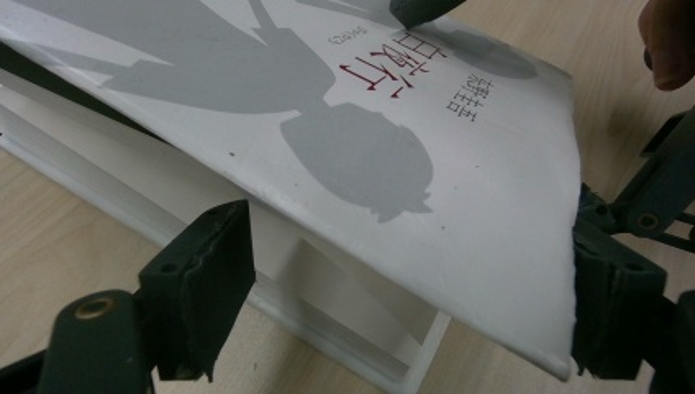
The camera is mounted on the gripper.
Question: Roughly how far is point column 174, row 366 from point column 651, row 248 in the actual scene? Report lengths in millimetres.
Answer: 204 millimetres

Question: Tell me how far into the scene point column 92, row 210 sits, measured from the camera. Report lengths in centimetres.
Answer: 15.6 centimetres

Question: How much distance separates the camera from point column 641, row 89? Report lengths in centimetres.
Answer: 21.0 centimetres

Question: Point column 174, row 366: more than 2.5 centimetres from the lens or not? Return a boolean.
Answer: True

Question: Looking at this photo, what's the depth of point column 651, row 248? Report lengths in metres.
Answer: 0.167 metres

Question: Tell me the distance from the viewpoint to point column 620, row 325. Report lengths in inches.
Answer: 2.4 inches

